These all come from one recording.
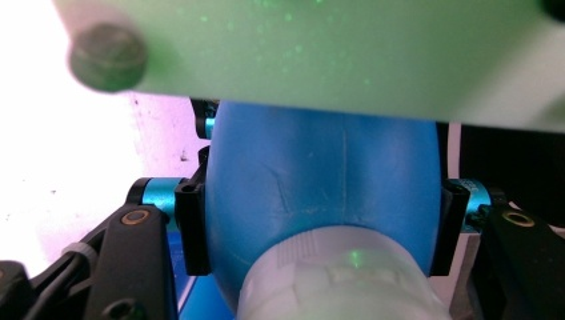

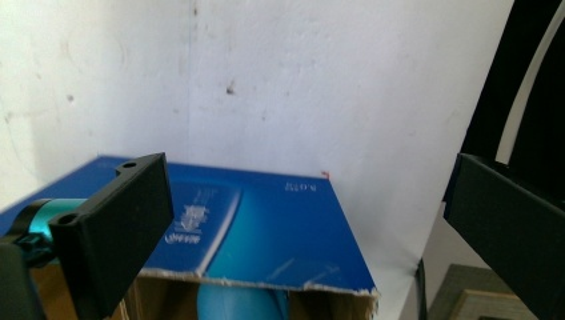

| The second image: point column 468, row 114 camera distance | 30.7 centimetres |
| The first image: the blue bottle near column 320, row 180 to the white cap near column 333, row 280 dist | 2.3 centimetres |
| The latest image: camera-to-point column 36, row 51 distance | 26.2 centimetres |
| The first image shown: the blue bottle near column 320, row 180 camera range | 6.8 centimetres |
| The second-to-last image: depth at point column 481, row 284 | 7.2 centimetres |
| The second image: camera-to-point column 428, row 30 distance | 27.5 centimetres |
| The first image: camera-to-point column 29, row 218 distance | 33.5 centimetres |
